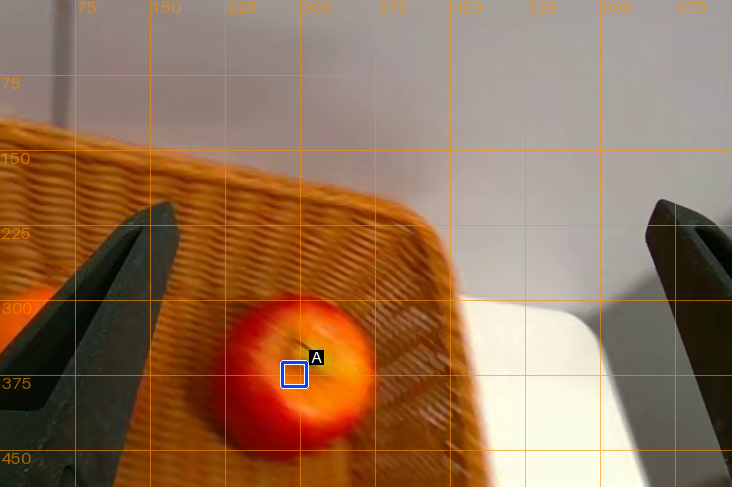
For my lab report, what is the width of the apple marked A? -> About 7.7 cm
